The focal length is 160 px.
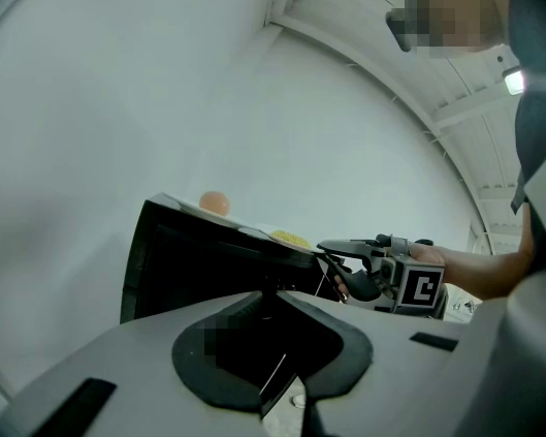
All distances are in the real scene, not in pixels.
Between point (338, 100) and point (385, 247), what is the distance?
1.393 meters

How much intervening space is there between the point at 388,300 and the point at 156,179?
3.188 ft

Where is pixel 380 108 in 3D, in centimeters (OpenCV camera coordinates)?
(108.2, -108.6, 119.0)

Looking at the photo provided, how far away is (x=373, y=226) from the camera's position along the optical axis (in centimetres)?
114.6

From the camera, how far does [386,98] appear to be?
1.217 m

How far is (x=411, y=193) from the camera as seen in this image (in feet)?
4.193

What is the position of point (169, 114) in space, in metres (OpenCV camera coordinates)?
(-0.489, -0.499, 0.573)

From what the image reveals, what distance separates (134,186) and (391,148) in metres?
1.937

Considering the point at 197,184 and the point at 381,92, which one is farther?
the point at 381,92

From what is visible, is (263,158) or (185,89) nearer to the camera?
(185,89)

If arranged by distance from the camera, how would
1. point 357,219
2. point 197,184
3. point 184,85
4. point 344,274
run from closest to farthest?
point 344,274
point 184,85
point 197,184
point 357,219

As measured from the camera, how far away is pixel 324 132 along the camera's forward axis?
3.401 ft

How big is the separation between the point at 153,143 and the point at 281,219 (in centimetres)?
80.8

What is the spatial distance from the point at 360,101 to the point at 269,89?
0.865 meters

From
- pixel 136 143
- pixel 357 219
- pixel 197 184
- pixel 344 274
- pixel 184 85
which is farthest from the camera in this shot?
pixel 357 219

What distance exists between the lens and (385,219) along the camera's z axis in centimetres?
118.0

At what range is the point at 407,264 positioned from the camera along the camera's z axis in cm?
15.3

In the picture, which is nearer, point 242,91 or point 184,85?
point 184,85

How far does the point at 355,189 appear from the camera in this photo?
109.9cm

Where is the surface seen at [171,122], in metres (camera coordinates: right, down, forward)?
(-0.501, -0.480, 0.615)

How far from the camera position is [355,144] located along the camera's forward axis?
1.102 m

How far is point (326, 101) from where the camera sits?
1046mm

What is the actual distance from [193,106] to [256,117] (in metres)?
0.405
